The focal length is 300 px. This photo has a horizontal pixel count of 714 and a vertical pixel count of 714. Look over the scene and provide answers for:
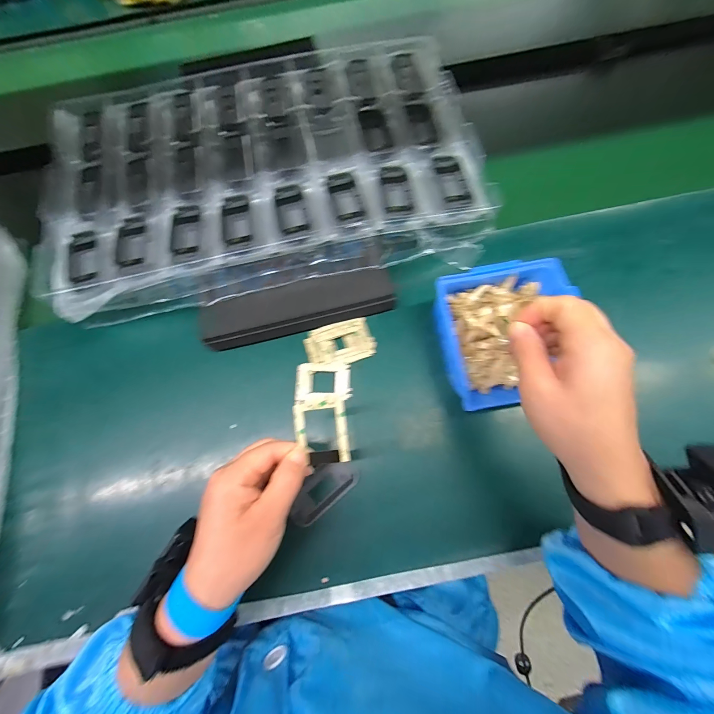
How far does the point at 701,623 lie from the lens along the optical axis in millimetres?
173

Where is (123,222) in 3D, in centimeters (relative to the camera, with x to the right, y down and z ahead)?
(-27.1, -15.6, 35.3)

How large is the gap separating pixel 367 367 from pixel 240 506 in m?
0.19

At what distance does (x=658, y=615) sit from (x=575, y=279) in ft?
1.09

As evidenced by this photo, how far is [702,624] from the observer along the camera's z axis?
173 millimetres

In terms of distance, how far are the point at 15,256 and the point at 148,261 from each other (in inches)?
9.22

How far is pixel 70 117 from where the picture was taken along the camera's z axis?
1.316 feet

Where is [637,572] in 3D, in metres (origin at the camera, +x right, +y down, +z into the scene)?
(0.171, 0.131, 0.186)

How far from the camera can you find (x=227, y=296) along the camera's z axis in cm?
34.5

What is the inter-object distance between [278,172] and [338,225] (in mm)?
106

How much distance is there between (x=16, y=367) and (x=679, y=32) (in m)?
1.12

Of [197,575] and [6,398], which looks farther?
[6,398]

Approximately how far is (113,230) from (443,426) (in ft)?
1.43

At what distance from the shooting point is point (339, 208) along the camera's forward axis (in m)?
0.34

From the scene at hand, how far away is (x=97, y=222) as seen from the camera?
35.1cm

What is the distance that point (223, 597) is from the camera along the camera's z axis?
0.20 meters

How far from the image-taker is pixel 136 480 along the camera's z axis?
14.36 inches

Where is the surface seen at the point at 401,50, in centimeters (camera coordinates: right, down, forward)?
(5.9, -41.3, 41.1)

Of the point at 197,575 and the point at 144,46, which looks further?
the point at 144,46

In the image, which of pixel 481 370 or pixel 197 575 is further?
pixel 481 370

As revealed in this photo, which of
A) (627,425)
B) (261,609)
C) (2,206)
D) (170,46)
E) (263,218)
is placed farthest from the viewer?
(170,46)

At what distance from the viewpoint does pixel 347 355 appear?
1.145 ft

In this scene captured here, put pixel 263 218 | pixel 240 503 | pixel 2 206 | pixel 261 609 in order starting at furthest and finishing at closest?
pixel 2 206 > pixel 263 218 > pixel 261 609 > pixel 240 503
